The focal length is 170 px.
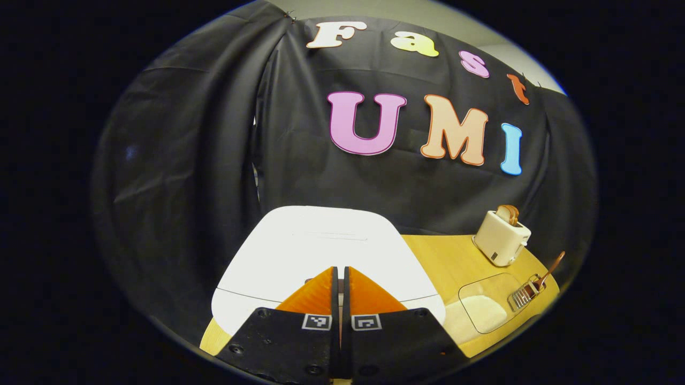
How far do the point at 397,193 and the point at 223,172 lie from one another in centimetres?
66.4

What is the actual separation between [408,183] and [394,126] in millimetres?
255

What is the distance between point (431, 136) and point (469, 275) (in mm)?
565

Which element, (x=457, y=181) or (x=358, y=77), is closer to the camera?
(x=358, y=77)

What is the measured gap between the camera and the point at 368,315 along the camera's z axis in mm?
68

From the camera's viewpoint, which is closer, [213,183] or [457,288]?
[457,288]

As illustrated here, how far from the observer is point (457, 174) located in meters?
0.585

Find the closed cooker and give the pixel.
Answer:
[321,257]

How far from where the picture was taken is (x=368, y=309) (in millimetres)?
79

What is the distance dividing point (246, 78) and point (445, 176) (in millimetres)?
903

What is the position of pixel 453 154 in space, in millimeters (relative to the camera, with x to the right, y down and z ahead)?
(440, -180, 553)

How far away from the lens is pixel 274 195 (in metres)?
0.685

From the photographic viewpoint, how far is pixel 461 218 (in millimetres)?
655

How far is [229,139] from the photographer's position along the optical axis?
0.476 metres

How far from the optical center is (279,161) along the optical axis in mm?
645

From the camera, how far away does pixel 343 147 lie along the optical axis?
622 mm

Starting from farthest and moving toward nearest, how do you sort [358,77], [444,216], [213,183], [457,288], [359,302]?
[444,216], [358,77], [213,183], [457,288], [359,302]

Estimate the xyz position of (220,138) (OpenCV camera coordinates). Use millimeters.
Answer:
(-407, -216, 444)
